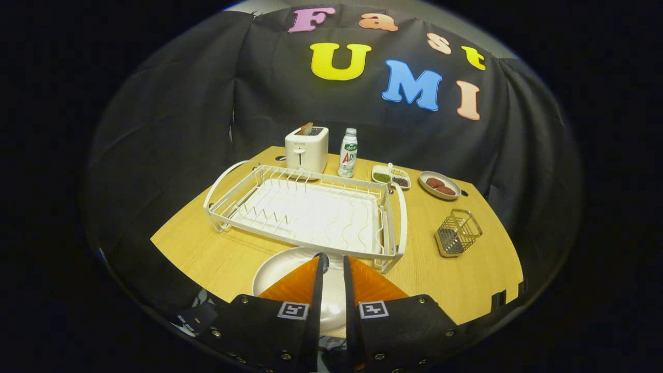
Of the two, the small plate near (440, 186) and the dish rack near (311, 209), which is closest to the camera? the dish rack
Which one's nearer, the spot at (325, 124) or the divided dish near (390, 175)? the divided dish near (390, 175)
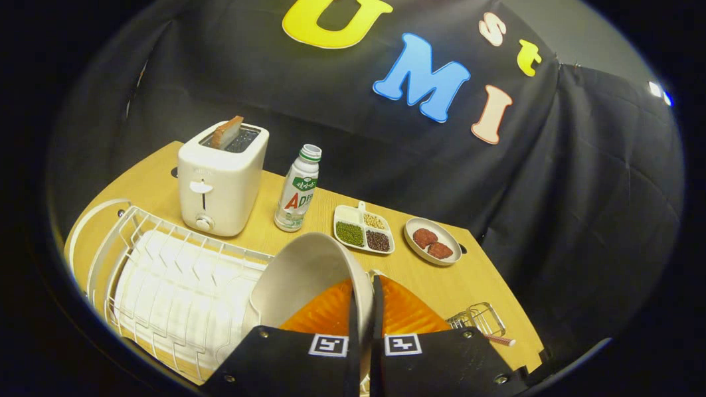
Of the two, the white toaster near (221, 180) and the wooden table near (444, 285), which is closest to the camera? the white toaster
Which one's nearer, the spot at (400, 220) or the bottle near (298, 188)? the bottle near (298, 188)
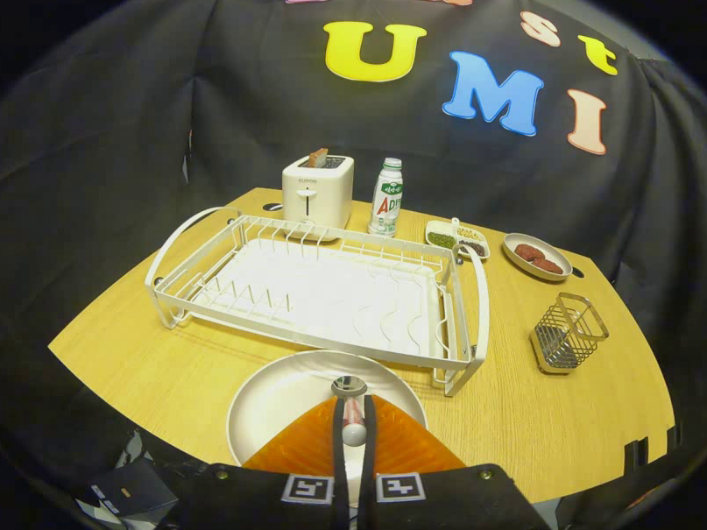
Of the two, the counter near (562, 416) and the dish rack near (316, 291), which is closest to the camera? the counter
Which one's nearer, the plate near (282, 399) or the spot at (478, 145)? the plate near (282, 399)
